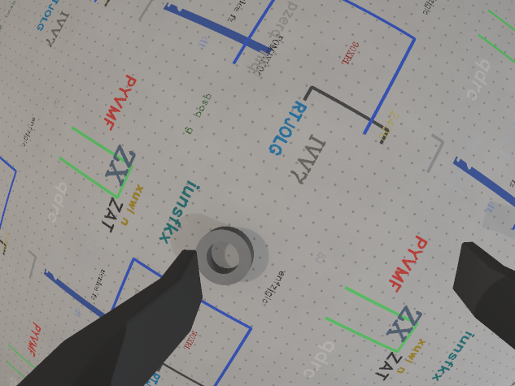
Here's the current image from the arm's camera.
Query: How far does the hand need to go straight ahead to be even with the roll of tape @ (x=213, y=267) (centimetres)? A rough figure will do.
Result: 19 centimetres
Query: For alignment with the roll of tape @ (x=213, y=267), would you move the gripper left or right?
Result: left
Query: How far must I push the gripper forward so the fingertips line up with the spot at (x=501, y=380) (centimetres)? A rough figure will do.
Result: 15 centimetres
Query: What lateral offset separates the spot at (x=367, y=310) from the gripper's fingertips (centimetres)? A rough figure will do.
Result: right by 7 centimetres
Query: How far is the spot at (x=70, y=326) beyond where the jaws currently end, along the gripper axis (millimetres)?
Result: 193 millimetres
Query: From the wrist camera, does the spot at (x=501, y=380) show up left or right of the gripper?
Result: right
